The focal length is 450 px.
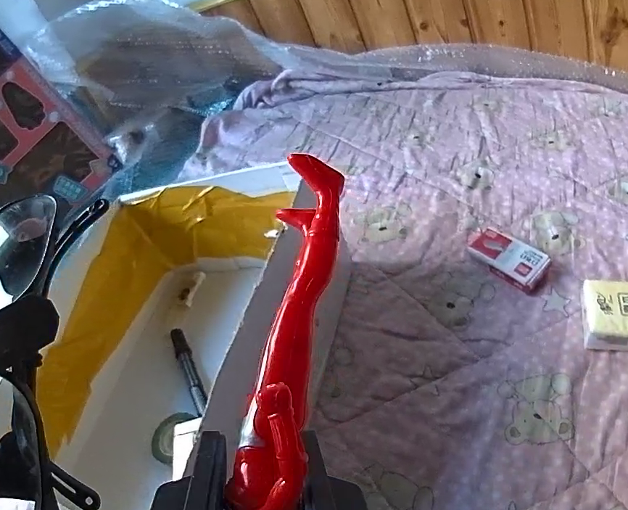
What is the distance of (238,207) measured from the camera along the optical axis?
16.24 inches

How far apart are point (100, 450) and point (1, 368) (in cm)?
29.3

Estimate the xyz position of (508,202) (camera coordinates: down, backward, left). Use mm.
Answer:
(-60, -433, -202)

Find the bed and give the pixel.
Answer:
(621, 502)

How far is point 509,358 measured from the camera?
0.309 m

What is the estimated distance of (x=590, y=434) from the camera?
0.244 m

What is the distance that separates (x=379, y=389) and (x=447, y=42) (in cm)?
56.0

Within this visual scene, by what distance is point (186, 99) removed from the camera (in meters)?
0.841

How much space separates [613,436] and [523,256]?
167 millimetres

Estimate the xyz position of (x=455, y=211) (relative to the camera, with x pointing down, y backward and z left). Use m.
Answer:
(-0.047, -0.443, -0.145)

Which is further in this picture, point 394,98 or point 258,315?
point 394,98

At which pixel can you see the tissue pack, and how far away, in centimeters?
(625,313), 27.5 centimeters

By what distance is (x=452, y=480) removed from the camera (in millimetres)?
254

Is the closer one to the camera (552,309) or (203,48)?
(552,309)

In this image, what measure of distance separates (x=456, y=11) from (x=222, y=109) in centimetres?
46.9

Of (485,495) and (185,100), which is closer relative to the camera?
(485,495)

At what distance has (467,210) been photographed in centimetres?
43.8

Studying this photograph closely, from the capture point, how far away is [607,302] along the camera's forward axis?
28.7 centimetres

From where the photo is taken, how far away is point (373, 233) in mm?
456
